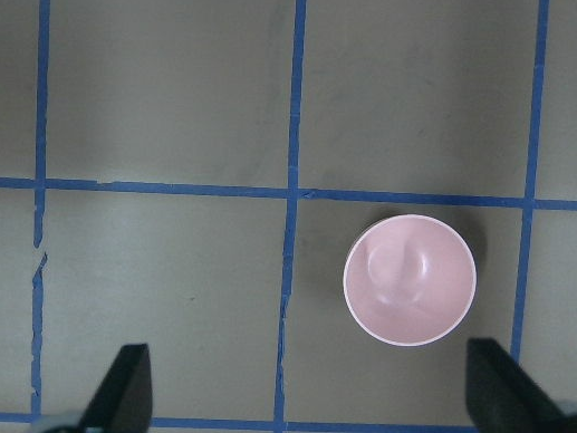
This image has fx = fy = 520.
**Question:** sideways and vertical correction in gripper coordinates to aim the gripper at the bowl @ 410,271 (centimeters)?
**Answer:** The gripper should go 12.6 cm to the right and 8.2 cm down.

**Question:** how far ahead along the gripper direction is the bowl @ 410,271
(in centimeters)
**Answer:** The bowl @ 410,271: 34.5 cm.

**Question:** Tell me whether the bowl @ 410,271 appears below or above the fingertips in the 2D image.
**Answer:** The bowl @ 410,271 appears above the fingertips in the 2D image.

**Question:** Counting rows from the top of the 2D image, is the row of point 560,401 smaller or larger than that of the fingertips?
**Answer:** The row number is larger for point 560,401.

